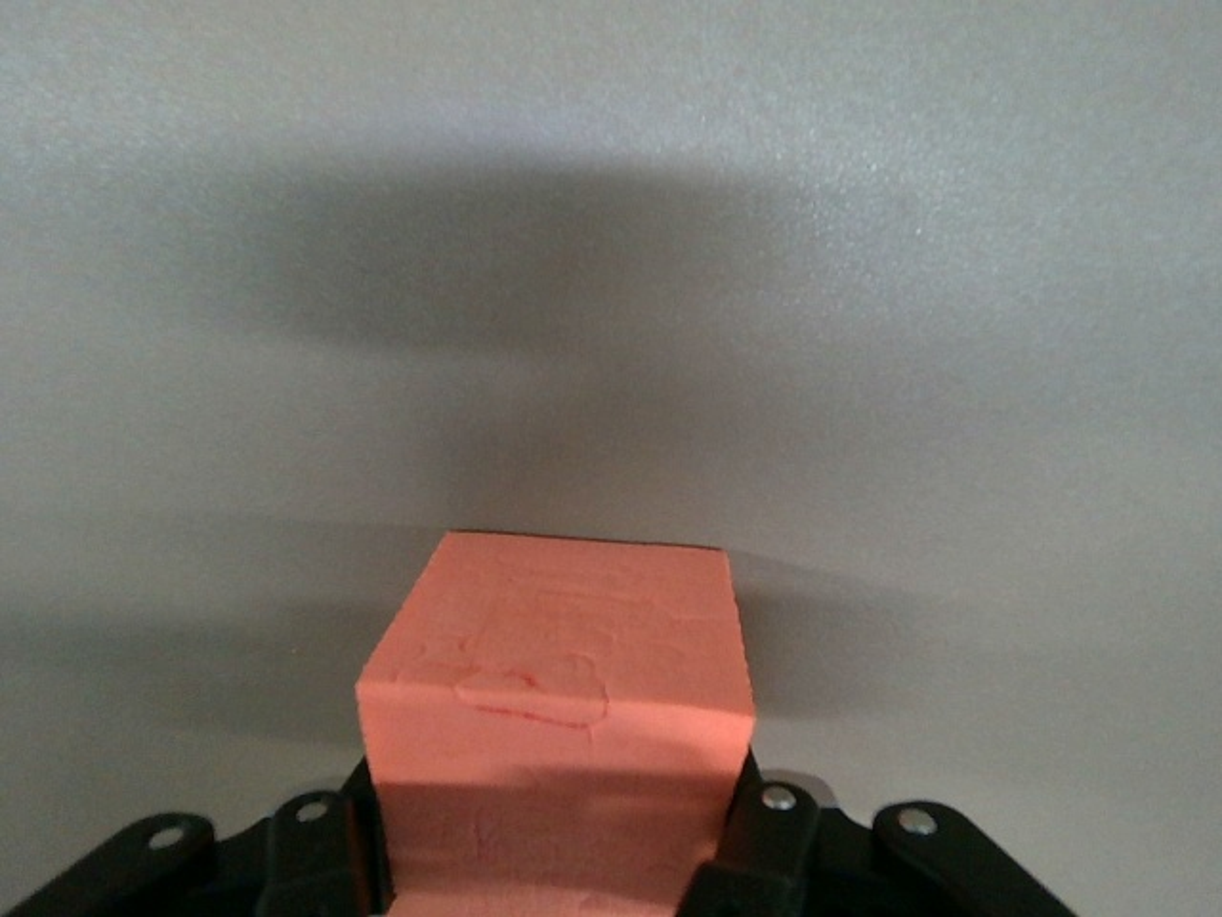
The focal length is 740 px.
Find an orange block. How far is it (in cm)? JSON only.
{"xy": [558, 715], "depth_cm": 11.5}
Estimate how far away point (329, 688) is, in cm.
17.8
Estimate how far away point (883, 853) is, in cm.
10.3
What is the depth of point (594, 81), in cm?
13.3
